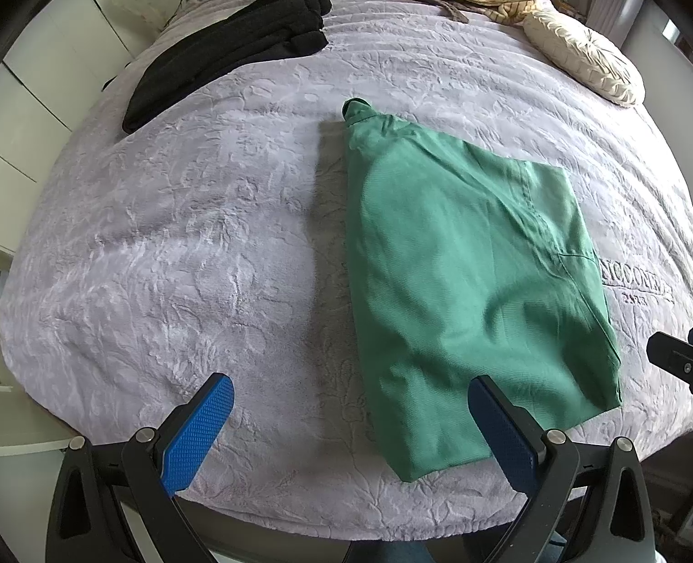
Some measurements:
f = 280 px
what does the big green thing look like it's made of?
it looks like it's made of woven fabric.
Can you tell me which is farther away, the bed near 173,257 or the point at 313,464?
The bed near 173,257
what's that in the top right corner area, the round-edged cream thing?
a cushion with a gathered cover
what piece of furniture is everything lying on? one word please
bed
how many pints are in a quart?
two pints
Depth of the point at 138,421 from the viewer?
About 0.215 metres
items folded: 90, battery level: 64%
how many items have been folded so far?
90 items have been folded so far.
